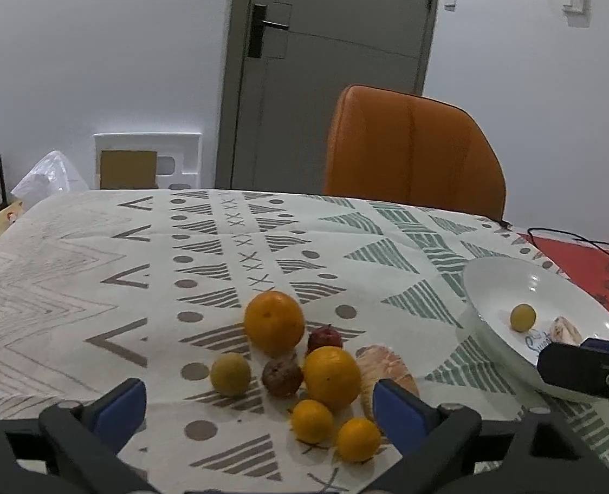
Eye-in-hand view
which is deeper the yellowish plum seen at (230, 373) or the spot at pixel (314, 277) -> The spot at pixel (314, 277)
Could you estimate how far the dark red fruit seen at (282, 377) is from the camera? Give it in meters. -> 0.236 meters
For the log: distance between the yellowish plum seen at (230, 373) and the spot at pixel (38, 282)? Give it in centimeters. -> 20.2 centimeters
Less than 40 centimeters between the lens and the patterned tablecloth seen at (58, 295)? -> Yes
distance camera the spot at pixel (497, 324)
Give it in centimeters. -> 35.0 centimeters
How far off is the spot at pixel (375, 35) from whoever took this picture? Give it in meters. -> 1.604 meters
